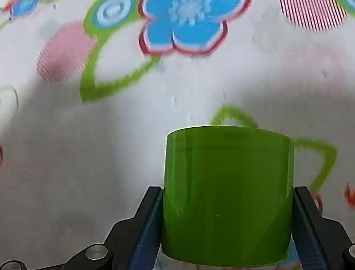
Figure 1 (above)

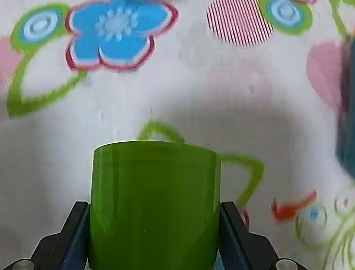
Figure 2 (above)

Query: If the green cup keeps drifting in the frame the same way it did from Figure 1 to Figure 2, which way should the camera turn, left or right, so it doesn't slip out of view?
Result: Left.
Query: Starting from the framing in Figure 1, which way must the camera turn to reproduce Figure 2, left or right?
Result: Right.
